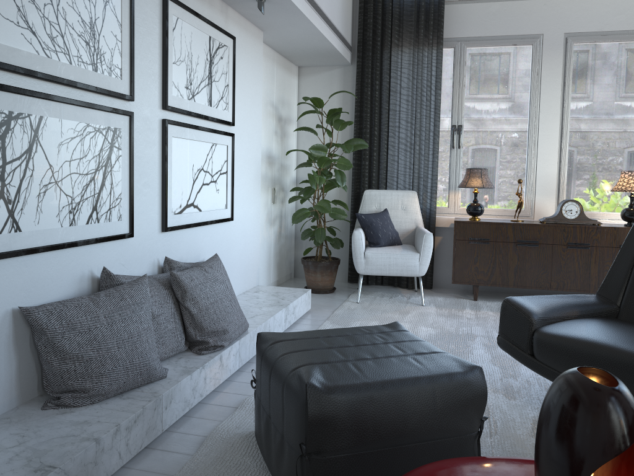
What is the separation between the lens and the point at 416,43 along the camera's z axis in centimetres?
448

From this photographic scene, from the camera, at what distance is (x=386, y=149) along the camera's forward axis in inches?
181

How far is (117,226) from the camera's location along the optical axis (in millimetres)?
2204

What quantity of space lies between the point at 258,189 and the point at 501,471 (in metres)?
2.82

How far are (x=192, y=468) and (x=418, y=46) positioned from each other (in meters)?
3.71

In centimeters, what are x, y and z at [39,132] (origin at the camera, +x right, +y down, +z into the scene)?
(-90, -27, 178)

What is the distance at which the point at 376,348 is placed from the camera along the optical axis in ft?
5.62

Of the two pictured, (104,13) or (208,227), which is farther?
(208,227)

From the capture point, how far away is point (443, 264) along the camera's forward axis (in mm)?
4660

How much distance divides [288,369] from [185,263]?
1240mm

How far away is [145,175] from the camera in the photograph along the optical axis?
2.41m

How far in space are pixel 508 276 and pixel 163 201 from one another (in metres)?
2.67

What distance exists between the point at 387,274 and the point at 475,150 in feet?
4.53

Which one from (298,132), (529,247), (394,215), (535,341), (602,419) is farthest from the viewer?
(298,132)

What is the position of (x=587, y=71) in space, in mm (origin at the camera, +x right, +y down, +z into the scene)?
(2124, -1134, 4311)

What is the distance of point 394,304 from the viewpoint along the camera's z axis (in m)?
4.00

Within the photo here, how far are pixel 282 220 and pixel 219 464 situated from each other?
301 centimetres

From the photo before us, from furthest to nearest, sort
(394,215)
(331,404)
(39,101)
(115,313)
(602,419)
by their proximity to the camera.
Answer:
1. (394,215)
2. (115,313)
3. (39,101)
4. (331,404)
5. (602,419)

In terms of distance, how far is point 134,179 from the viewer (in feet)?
7.64

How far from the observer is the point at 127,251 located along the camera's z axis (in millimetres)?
2305

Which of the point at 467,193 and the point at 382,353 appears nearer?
the point at 382,353

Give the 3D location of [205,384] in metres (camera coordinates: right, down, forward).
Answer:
(-0.45, 0.67, 2.20)

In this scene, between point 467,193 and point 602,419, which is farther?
point 467,193
